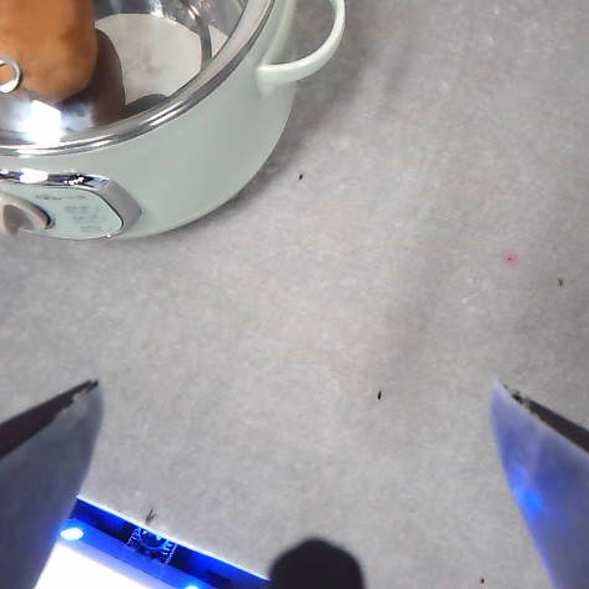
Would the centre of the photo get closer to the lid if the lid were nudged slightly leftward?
no
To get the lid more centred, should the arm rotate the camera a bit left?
yes
